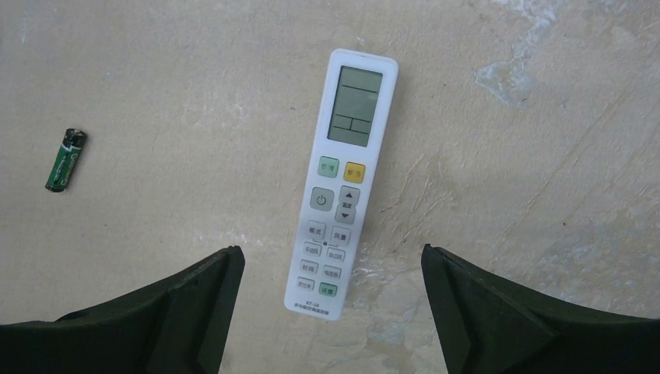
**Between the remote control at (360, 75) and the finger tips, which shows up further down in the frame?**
the finger tips

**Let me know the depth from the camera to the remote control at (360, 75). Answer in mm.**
169 mm

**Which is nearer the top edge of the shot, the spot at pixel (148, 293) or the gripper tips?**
the gripper tips

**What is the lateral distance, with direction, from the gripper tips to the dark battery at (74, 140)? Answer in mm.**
159 mm left

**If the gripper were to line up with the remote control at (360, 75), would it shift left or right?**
right

